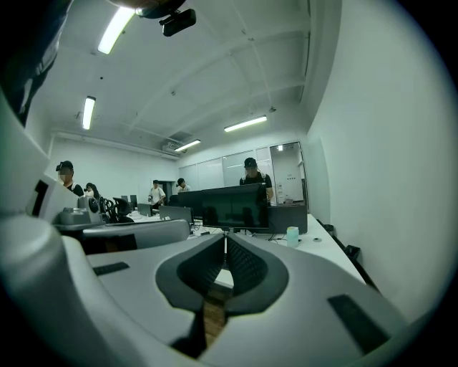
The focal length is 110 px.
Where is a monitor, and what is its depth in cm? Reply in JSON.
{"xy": [237, 206], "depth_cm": 86.9}
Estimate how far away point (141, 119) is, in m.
2.607
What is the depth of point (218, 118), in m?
3.360
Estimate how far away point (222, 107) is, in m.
2.617
